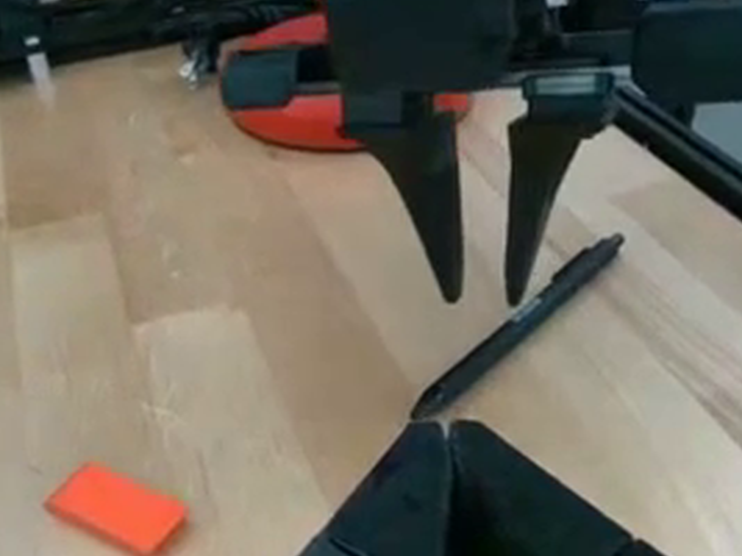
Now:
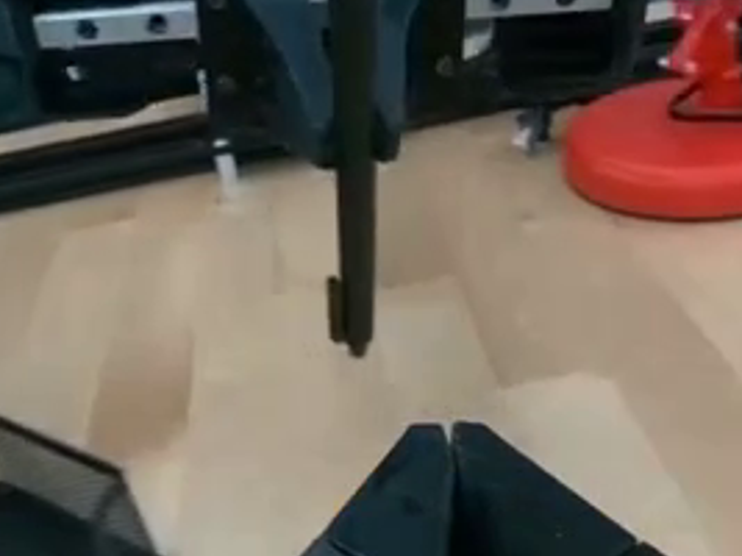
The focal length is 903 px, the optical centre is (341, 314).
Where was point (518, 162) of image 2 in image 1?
[182, 94]
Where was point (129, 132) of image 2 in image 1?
out of view
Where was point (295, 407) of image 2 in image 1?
out of view
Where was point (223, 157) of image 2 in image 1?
out of view
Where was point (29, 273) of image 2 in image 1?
out of view
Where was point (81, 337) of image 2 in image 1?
out of view
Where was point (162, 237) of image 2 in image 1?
out of view
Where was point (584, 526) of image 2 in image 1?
on the gripper
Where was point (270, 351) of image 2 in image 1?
out of view
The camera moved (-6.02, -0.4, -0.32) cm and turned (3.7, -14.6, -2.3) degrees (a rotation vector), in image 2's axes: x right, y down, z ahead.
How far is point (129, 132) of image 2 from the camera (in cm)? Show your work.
Same point in image 1: out of view, so can't triangulate
Estimated depth: about 69.5 cm
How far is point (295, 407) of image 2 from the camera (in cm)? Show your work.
Same point in image 1: out of view, so can't triangulate
Estimated depth: about 40.9 cm
